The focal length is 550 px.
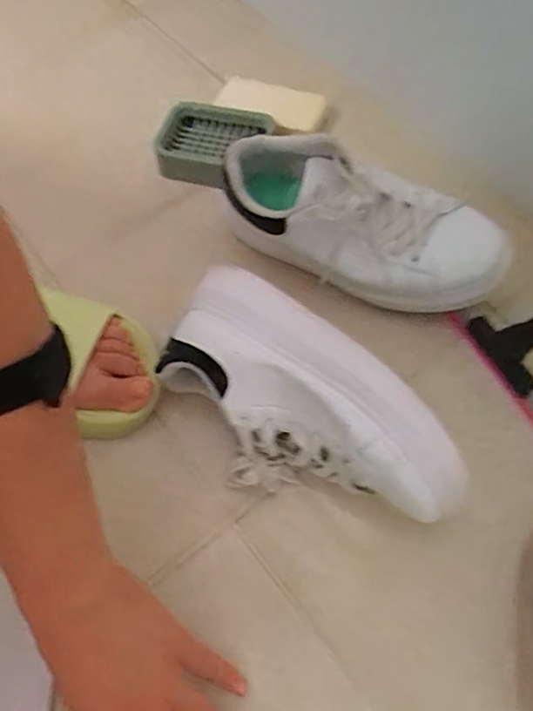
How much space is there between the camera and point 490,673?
38.7cm

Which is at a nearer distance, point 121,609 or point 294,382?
point 121,609

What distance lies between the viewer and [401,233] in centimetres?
46.2

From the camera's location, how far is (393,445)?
364mm

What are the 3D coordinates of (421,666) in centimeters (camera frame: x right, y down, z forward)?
(11.0, 22.2, 39.1)

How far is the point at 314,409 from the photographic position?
392mm

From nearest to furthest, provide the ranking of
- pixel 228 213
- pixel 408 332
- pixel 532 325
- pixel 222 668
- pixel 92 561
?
1. pixel 92 561
2. pixel 222 668
3. pixel 532 325
4. pixel 408 332
5. pixel 228 213

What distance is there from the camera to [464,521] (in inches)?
16.90

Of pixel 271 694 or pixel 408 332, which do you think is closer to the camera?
pixel 271 694

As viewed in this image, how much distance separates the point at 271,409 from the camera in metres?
0.409

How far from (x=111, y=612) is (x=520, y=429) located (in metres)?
0.345

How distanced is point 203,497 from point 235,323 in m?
0.145

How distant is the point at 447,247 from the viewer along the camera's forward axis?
17.65 inches

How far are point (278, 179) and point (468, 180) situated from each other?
233mm

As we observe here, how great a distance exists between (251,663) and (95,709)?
0.118 m

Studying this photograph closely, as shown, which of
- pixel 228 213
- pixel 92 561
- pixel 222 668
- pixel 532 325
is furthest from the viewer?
pixel 228 213

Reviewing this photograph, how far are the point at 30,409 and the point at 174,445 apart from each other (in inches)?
9.02

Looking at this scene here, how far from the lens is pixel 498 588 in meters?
0.403

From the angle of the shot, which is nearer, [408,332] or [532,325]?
[532,325]

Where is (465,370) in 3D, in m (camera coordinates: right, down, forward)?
(0.174, 0.013, 0.478)

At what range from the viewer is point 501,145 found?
0.526 metres

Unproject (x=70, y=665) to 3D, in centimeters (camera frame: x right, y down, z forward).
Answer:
(-11.2, 17.7, 31.3)

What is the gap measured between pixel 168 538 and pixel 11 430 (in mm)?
230
